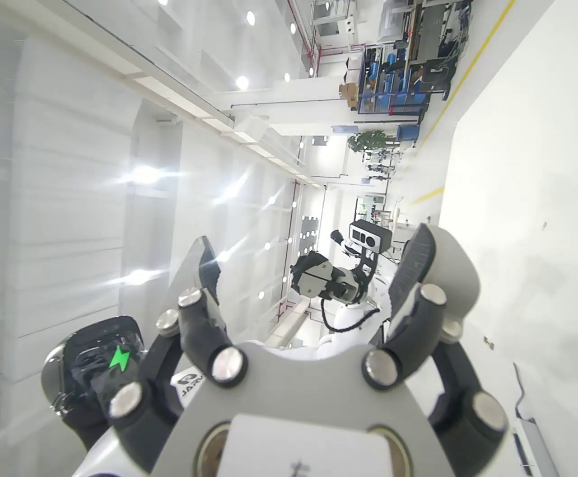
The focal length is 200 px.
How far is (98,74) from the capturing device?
262.5cm

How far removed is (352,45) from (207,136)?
17.030 feet

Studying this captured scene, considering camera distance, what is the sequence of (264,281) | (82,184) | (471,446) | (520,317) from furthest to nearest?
(264,281) > (82,184) > (520,317) > (471,446)

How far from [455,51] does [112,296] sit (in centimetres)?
665.3

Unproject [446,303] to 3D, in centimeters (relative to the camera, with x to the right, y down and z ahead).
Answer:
(6.0, 3.4, 8.6)

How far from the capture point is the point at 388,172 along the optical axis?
642.1cm

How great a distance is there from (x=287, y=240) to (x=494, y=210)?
752.6 cm

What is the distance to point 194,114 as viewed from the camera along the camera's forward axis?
3595 millimetres

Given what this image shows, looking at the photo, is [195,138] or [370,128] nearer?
[195,138]

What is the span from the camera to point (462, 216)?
50.6 cm

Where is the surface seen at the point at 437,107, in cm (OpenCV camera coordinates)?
(243.7, -215.6, 374.7)

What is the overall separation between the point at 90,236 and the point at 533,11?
5180 millimetres

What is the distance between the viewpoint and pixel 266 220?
22.222 feet

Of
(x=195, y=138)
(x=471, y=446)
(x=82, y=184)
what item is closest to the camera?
(x=471, y=446)

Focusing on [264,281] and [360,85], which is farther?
[264,281]

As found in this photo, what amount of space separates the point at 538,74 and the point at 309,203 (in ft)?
24.951

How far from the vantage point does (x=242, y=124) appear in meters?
4.038

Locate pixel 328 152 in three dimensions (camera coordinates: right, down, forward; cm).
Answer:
(81.9, -260.0, 745.4)

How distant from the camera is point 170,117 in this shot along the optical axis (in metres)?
3.744

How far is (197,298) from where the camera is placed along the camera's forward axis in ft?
0.293

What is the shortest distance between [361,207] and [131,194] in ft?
20.283

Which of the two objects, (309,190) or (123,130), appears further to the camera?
(309,190)

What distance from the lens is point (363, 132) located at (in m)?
5.225
